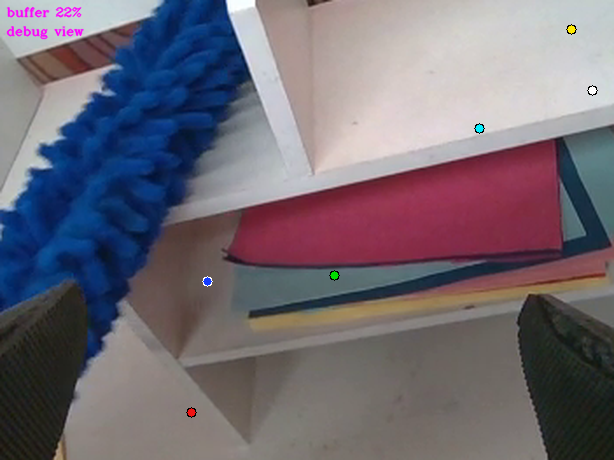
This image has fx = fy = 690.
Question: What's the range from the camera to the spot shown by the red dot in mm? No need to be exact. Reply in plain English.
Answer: 553 mm or so.

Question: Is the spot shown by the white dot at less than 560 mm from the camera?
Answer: Yes

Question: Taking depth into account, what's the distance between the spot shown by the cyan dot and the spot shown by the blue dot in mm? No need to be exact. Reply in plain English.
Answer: 229 mm or so.

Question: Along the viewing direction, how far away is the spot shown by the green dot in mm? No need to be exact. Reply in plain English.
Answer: 424 mm, roughly.

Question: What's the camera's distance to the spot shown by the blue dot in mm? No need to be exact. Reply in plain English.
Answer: The spot shown by the blue dot sits about 462 mm away.

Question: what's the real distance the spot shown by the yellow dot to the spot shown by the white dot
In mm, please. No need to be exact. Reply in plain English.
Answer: 46 mm

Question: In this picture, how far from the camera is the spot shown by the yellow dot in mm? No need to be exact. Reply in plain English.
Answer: It's about 323 mm away.

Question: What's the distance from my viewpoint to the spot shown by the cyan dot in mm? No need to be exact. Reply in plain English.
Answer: Around 300 mm.

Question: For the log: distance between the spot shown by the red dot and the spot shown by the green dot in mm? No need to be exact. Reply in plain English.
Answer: roughly 206 mm

